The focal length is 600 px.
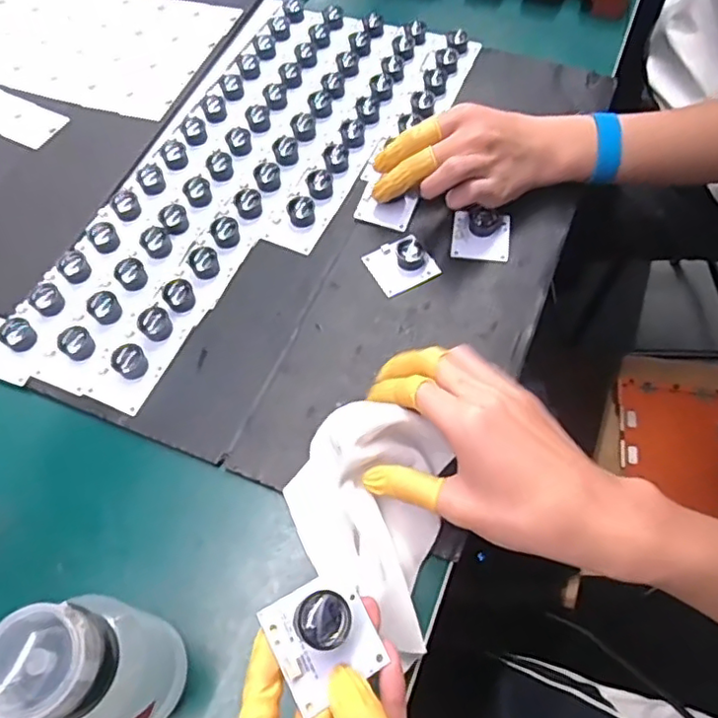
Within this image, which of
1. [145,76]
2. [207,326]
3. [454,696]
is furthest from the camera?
[145,76]

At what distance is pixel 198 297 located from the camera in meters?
0.46

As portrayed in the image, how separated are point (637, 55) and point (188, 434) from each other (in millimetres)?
756

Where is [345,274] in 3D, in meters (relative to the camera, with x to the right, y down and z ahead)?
(-0.010, -0.066, 0.470)

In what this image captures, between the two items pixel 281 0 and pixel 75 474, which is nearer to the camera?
pixel 75 474

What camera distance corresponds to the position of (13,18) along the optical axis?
0.66 metres

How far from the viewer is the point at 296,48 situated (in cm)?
59.4

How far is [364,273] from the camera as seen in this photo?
0.47m

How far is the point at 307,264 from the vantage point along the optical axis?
47.5cm

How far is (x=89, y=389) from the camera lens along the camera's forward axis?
424 millimetres

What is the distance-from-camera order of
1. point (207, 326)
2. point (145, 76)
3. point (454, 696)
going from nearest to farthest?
1. point (207, 326)
2. point (454, 696)
3. point (145, 76)

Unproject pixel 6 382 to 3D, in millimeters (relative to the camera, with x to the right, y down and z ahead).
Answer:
(-251, 16, 430)

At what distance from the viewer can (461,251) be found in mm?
472

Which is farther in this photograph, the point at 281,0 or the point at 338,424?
the point at 281,0

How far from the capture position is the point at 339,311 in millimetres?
453

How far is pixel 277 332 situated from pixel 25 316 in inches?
7.45

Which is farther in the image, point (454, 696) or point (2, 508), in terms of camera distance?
point (454, 696)

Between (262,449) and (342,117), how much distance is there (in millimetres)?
325

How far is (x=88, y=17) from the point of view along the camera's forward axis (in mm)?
656

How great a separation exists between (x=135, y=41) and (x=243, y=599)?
1.883 ft

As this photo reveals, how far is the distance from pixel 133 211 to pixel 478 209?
0.925ft

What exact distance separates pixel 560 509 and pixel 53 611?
0.23 m

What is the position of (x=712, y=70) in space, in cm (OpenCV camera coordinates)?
(40.9, -33.4, 69.8)
